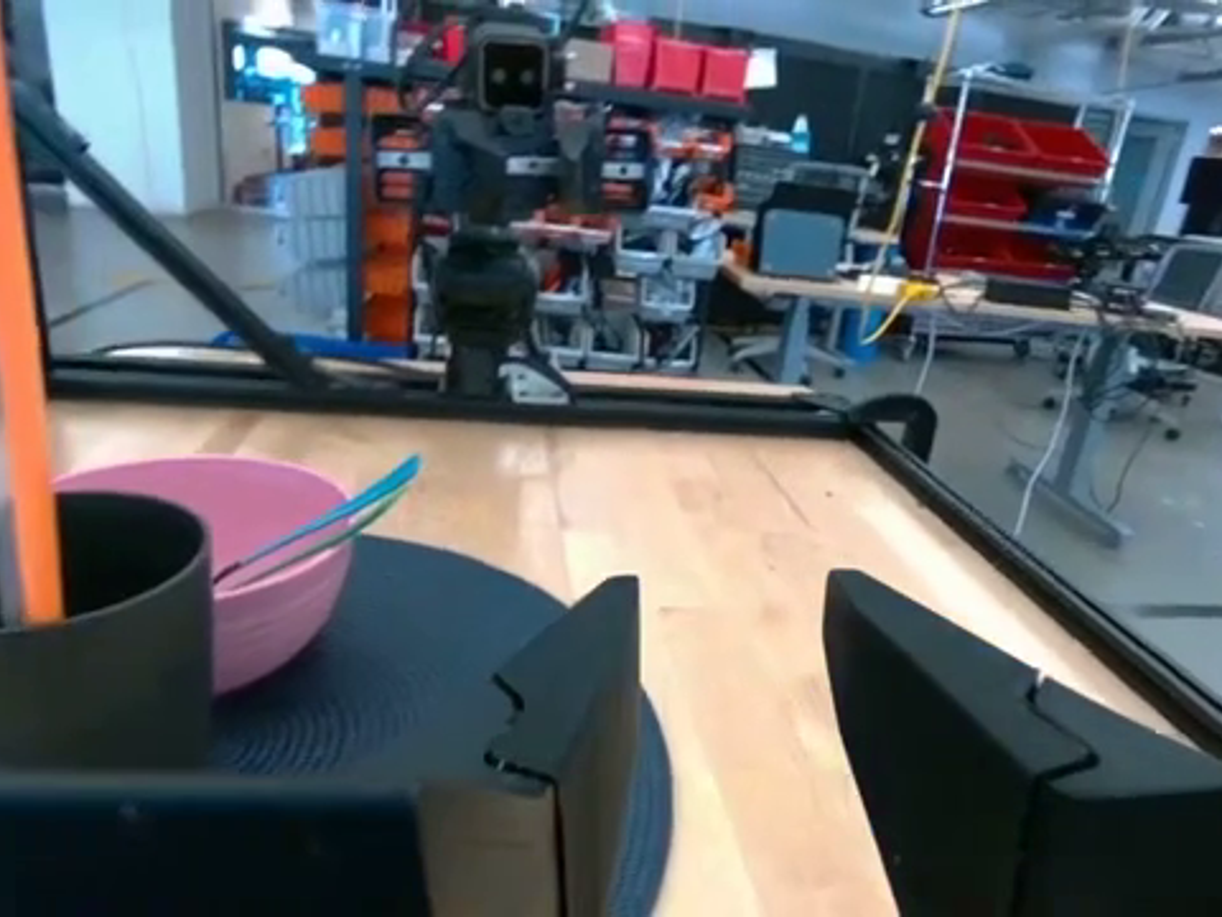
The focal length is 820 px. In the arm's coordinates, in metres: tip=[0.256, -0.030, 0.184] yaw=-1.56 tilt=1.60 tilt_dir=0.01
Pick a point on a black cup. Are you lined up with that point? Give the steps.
Black cup: pixel (77, 696)
Going straight down, the gripper lands: below the image
Error right in the image ≈ -0.139 m
Error up in the image ≈ 0.067 m
Image right, in the arm's axes = (cos(yaw), sin(yaw)) = (cos(-1.56), sin(-1.56)) = (0.011, -1.000)
Image up, in the arm's axes = (-sin(yaw), cos(yaw)) = (1.000, 0.011)
Move = error right × image right + error up × image up = -0.139 × (0.011, -1.000) + 0.067 × (1.000, 0.011) = (0.065, 0.140) m
Goal = tip + move = (0.256, -0.030) + (0.065, 0.140) = (0.321, 0.110) m
Distance to move = √(0.065² + 0.140²) = 0.154 m
Lined up (within 0.02 m)? 0.154 ≥ 0.02, so no
